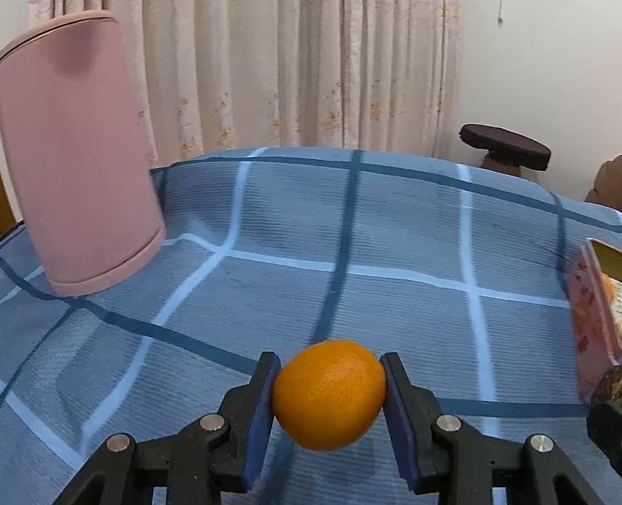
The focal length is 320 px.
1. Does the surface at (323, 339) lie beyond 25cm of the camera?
No.
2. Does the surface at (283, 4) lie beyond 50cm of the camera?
Yes.
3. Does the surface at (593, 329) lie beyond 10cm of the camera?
Yes.
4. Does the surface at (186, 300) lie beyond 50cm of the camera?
No.
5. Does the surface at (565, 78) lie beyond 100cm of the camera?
Yes.
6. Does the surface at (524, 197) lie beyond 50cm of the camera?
No.
